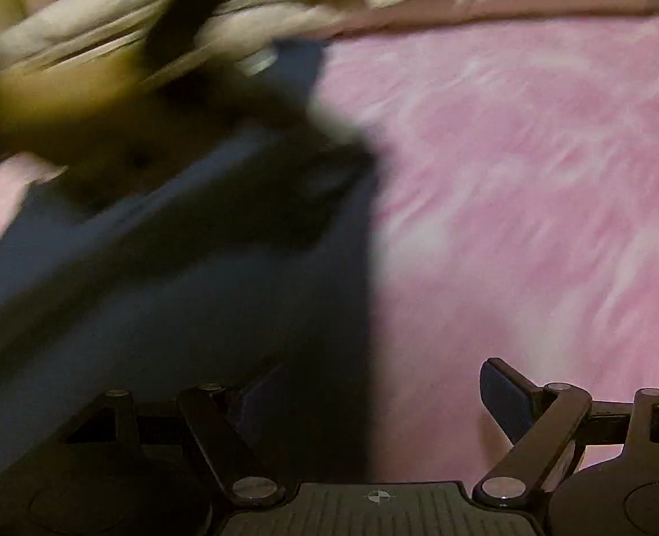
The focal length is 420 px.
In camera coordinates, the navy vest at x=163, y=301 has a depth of 27.0 centimeters.
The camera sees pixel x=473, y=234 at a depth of 25.1 centimeters.
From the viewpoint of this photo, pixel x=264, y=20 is 47.4 centimeters away.
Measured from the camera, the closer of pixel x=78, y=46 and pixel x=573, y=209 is pixel x=573, y=209.
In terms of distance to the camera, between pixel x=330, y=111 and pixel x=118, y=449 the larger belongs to pixel x=330, y=111.
